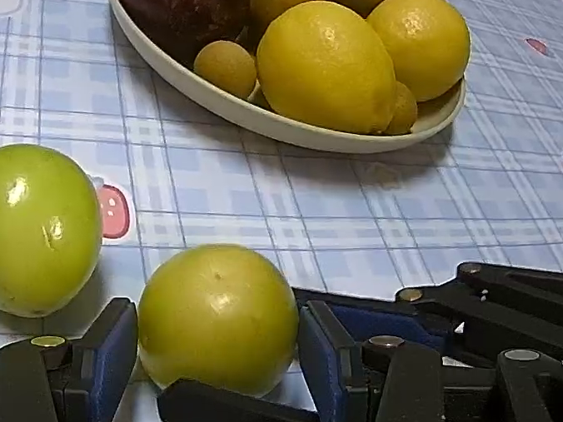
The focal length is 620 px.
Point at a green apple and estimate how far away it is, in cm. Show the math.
Position in the image: (25, 214)
Endpoints: (24, 144), (24, 315)
Apparent span = 315 - 144 = 171 px
True span ≈ 4.7 cm
Depth = focal length * true span / apparent span = 620 * 4.7 / 171 = 17.0 cm
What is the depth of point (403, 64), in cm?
27.9
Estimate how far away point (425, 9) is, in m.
0.281
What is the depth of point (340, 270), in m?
0.228
